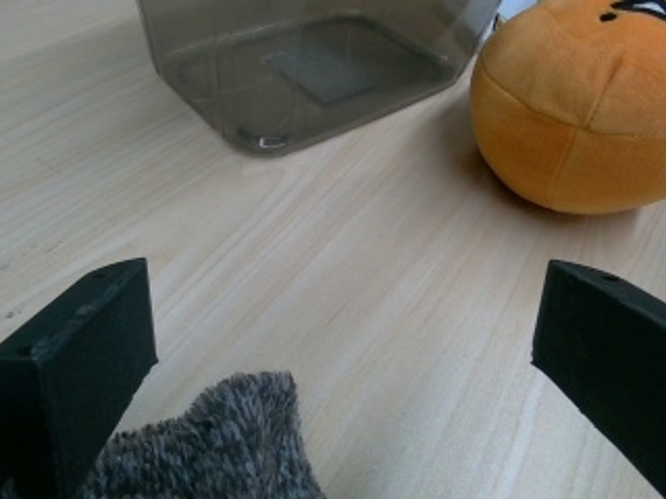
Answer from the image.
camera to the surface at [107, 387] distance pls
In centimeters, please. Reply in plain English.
Seen from the camera, the surface at [107, 387] lies at a depth of 7.3 centimeters.

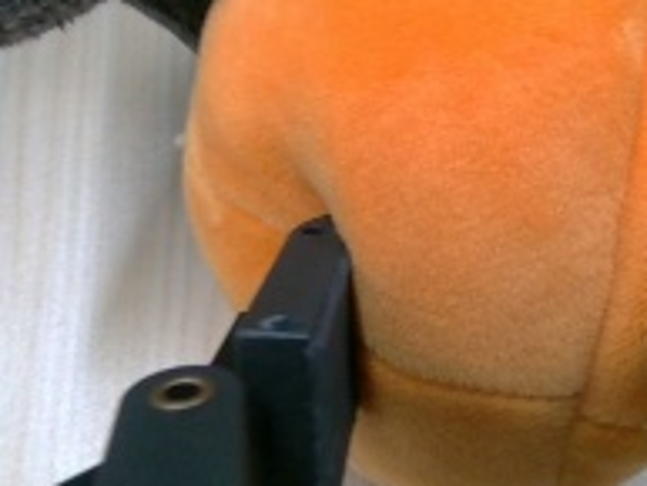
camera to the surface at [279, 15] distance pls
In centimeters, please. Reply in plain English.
Seen from the camera, the surface at [279, 15] lies at a depth of 8.7 centimeters.

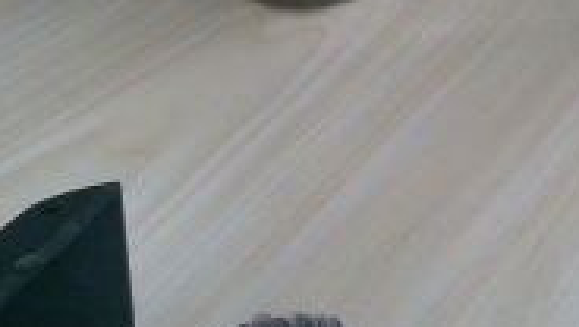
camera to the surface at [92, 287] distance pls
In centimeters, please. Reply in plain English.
Seen from the camera, the surface at [92, 287] lies at a depth of 8.2 centimeters.

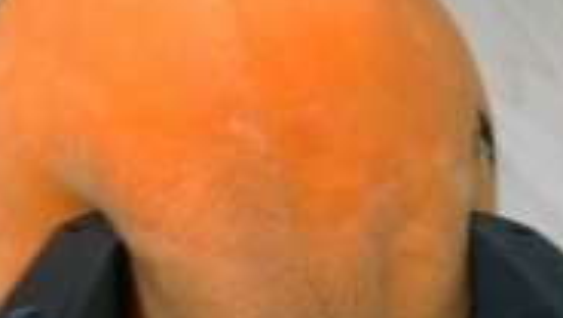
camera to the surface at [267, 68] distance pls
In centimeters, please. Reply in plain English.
Seen from the camera, the surface at [267, 68] lies at a depth of 8.8 centimeters.

